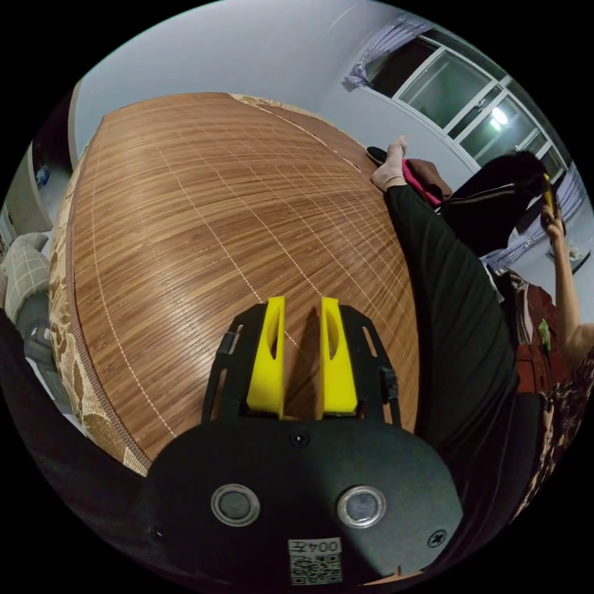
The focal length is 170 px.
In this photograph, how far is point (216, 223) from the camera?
0.711 feet

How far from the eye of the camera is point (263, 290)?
0.209 metres

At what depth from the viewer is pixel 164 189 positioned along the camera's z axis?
19.8cm

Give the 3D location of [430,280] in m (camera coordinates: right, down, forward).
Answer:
(0.320, -0.052, 0.353)

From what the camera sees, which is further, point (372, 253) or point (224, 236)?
point (372, 253)

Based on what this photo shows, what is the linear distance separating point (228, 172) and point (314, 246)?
0.760 feet

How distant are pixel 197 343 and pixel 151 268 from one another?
0.341ft

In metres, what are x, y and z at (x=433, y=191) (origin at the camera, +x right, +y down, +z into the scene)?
(0.626, -0.517, 0.573)

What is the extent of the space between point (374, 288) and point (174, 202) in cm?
36.6

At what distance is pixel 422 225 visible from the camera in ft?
1.336

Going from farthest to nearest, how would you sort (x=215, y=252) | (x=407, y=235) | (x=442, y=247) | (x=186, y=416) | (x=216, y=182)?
(x=407, y=235) > (x=442, y=247) > (x=216, y=182) > (x=215, y=252) > (x=186, y=416)

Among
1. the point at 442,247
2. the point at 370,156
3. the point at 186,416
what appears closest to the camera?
the point at 186,416

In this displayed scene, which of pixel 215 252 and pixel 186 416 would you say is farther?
pixel 215 252

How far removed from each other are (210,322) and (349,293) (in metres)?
0.202

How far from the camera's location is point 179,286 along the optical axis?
0.165 meters

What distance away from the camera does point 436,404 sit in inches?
9.20

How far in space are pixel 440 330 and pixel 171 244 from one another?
490 mm

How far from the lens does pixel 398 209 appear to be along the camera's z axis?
485mm

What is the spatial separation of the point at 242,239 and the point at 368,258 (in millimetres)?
245

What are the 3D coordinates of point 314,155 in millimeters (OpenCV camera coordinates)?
(51, -506, 478)

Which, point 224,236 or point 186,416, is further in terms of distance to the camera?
point 224,236

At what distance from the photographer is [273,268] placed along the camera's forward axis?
0.750ft

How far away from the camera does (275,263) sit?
23.3 cm
